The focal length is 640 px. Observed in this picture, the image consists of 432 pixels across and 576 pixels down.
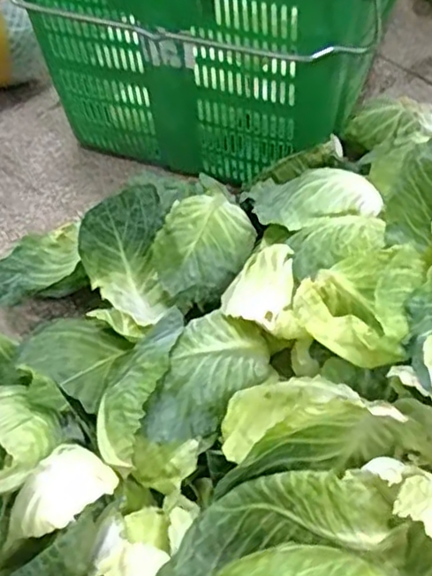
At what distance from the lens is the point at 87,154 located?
100.2 centimetres

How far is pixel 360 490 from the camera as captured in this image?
1.575 ft

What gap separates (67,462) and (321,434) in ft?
0.72

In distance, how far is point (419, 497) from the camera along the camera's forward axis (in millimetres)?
440

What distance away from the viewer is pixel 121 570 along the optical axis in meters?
0.50

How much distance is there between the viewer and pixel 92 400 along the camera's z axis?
0.65 meters

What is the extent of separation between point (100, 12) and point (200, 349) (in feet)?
1.51

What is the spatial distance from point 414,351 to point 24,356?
40.0 centimetres

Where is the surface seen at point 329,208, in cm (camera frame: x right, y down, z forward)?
(11.8, -8.3, 66.4)

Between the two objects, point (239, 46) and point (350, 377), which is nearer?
point (350, 377)

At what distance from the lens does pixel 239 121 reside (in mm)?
838

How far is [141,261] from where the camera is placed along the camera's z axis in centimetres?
75.6

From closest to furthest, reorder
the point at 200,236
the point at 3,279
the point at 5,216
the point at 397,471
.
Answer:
the point at 397,471
the point at 200,236
the point at 3,279
the point at 5,216

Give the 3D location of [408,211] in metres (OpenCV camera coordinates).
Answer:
(0.166, -0.066, 0.548)

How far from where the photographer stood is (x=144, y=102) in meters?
0.88

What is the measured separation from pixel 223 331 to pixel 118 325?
5.93 inches

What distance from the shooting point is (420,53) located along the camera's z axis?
112.1 cm

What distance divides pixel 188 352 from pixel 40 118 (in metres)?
0.64

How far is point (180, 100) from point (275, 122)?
0.13 m

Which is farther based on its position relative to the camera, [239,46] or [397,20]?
[397,20]

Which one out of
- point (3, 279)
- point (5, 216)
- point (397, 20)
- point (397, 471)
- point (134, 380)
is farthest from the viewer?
point (397, 20)

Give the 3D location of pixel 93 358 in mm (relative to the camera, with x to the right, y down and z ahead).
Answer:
(-127, 73, 667)
